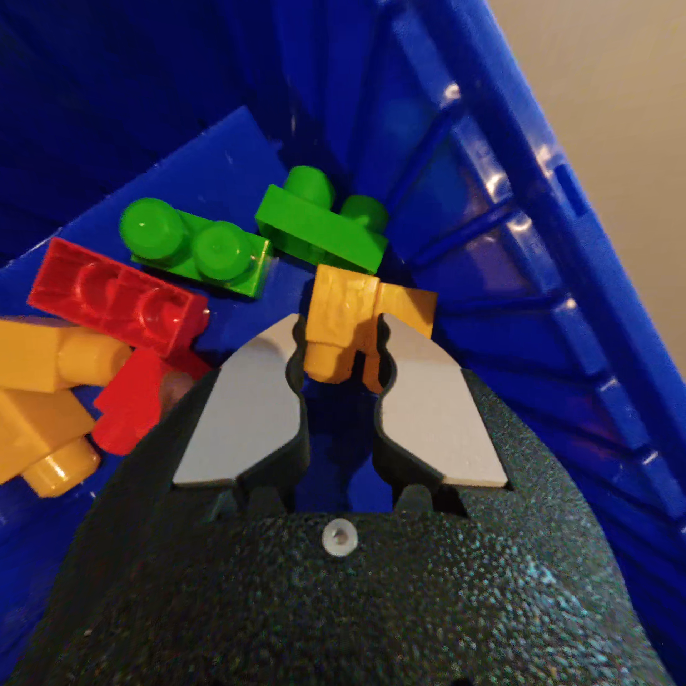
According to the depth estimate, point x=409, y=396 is 8 centimeters from the camera.
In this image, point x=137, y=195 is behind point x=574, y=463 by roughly 2 centimeters.
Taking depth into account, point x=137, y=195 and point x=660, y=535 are 30 centimeters apart.
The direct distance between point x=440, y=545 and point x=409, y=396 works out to 4 centimeters.
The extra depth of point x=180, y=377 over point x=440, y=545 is 9 centimeters.
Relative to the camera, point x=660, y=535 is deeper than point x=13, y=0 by 3 centimeters.
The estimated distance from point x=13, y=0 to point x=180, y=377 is 13 centimeters.
